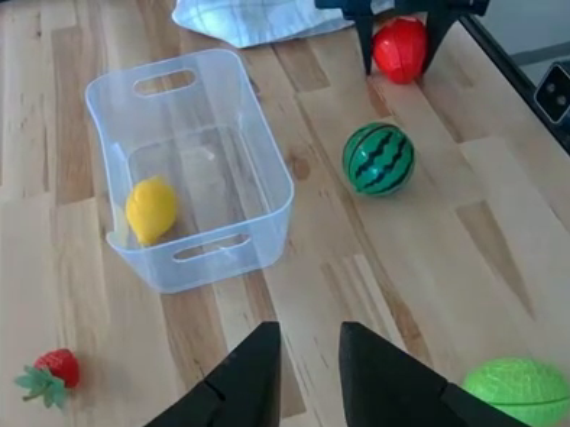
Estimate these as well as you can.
the striped watermelon in-plane TCP correction = 76 millimetres to the right; 12 millimetres up.
Camera frame vertical offset sign from the gripper's centerline for the strawberry = Down.
fingertip-to-yellow lemon lateral offset = 118 millimetres to the left.
L/R offset from the gripper to the strawberry = 170 millimetres to the left.
